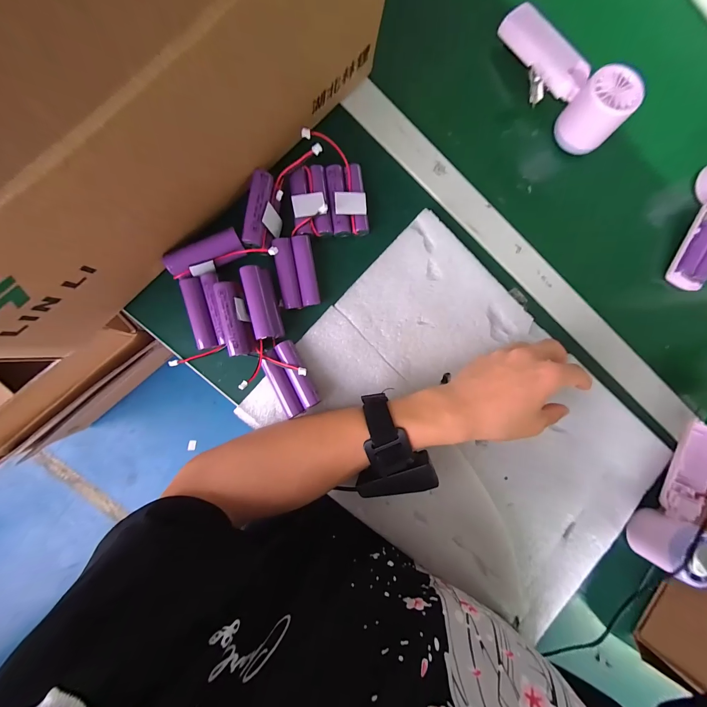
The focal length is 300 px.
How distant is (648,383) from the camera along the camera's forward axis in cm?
36.4

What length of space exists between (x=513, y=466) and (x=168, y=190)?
0.41m

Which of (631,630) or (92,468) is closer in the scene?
(631,630)

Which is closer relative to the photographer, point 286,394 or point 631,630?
point 286,394

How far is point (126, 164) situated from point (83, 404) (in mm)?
737

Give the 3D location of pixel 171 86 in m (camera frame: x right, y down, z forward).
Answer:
(-0.093, -0.137, 0.155)

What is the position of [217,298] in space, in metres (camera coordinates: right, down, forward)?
(-0.121, -0.049, 0.269)

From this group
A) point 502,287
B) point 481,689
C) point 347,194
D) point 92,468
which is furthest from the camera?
point 92,468

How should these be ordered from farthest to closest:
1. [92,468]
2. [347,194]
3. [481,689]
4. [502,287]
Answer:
1. [92,468]
2. [502,287]
3. [347,194]
4. [481,689]

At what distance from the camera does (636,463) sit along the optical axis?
1.119 ft

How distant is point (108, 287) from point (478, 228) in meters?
0.36

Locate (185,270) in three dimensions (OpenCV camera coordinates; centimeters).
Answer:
(-14.9, -7.4, 26.9)

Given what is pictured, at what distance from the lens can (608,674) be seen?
0.34 metres

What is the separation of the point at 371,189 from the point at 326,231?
6.9cm

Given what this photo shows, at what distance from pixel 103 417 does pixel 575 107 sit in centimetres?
119.9

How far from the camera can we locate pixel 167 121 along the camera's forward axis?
0.17m

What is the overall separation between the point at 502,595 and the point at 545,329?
0.28 m

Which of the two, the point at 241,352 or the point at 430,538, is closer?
the point at 241,352

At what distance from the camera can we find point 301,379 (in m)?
0.28

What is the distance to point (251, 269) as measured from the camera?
0.27m

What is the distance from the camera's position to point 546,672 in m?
0.20

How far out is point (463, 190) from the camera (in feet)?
1.09

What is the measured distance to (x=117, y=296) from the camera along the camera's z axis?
258 millimetres
